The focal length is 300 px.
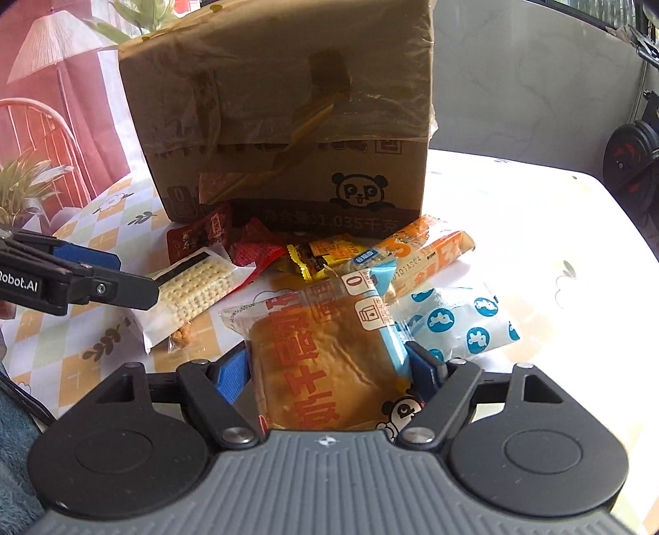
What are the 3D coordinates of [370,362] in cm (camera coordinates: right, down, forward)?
(1.7, 3.6, 11.7)

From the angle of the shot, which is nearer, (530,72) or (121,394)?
(121,394)

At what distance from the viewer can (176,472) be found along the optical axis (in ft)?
0.138

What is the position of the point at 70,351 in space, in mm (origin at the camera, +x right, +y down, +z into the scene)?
(-243, 76, 208)

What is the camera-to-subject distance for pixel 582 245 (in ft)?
0.806

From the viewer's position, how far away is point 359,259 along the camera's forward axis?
21.8 centimetres

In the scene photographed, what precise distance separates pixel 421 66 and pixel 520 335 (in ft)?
0.656

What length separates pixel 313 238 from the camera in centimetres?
28.7

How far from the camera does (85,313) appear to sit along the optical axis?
0.244 metres

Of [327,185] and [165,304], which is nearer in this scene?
[165,304]

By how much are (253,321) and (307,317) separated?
0.025 metres

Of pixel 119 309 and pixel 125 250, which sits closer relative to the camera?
pixel 119 309

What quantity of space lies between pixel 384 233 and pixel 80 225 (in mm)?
487

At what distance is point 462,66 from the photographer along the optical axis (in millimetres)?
1088

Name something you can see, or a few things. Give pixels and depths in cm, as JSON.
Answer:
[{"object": "orange toast packet", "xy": [325, 362], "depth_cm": 11.8}]

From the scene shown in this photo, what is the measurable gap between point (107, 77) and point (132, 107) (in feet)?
1.343

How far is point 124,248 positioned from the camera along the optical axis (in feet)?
1.052

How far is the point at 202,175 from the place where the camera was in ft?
0.809
